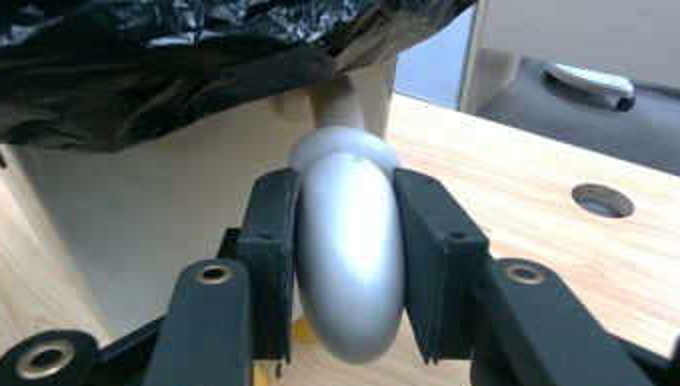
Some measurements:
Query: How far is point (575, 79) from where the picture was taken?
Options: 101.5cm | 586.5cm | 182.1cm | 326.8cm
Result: 182.1cm
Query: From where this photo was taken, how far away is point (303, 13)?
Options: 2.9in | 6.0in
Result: 2.9in
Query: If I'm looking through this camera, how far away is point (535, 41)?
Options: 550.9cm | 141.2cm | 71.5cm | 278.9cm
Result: 141.2cm
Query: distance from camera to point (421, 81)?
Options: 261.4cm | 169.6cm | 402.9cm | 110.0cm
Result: 169.6cm
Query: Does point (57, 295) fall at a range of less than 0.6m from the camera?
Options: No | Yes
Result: Yes
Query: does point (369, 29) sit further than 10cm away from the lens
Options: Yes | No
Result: No
